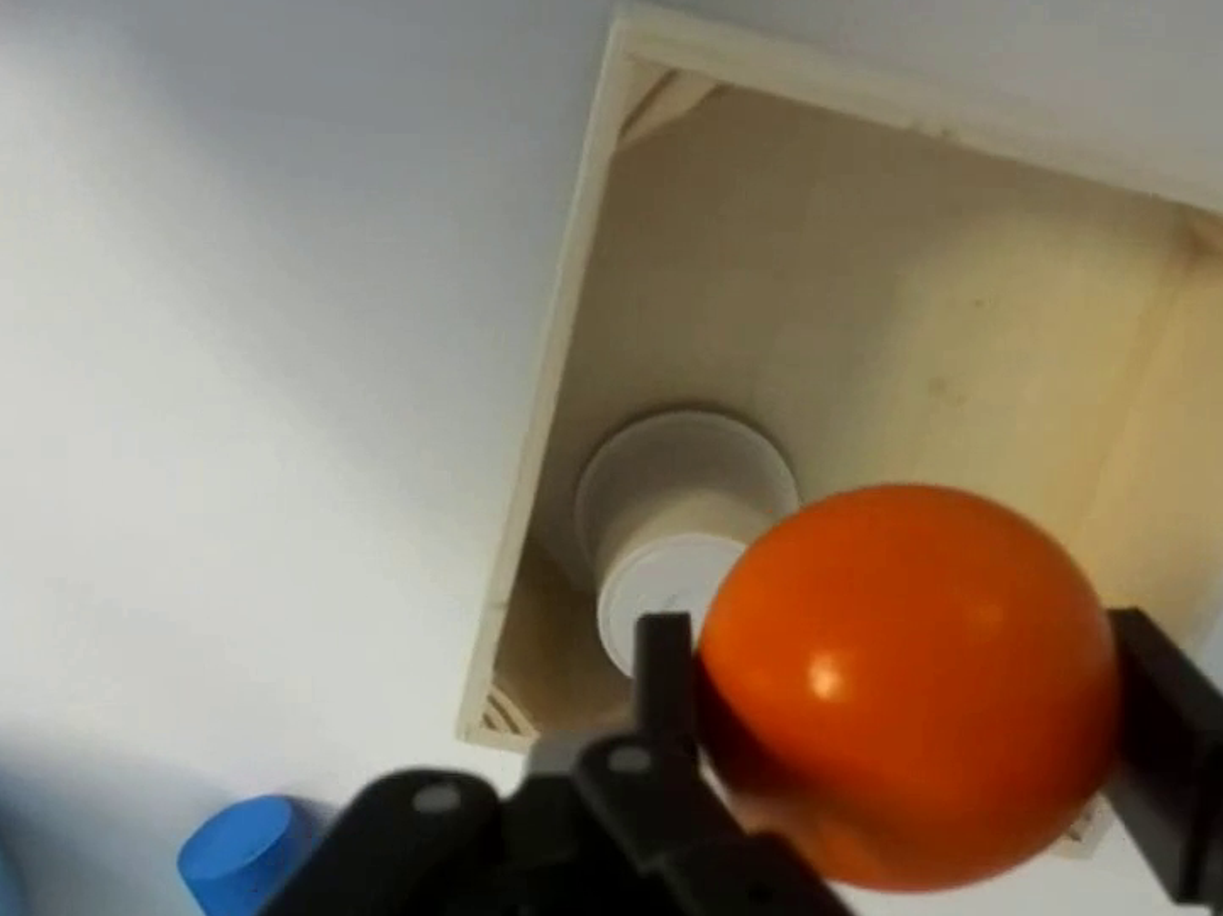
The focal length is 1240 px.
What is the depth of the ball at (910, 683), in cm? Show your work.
True size ≈ 4.7 cm
Edges: (891, 485), (931, 891)
Apparent size = √((931 - 891)² + (891 - 485)²) = 408 px
Depth = focal length · true size / apparent size = 1240 · 4.7 / 408 = 14.3 cm
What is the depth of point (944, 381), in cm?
26.4
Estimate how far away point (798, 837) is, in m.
0.14
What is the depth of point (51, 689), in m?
0.30
